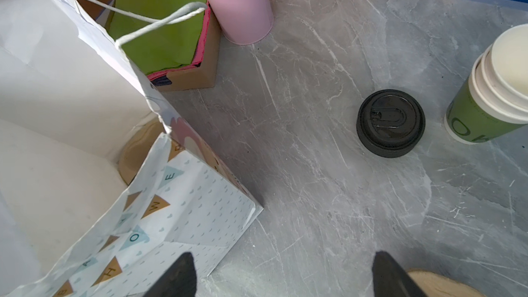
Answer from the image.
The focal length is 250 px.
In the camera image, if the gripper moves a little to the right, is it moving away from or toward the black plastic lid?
Toward

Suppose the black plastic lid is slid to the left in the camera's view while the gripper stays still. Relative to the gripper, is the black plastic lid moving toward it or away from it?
Toward it

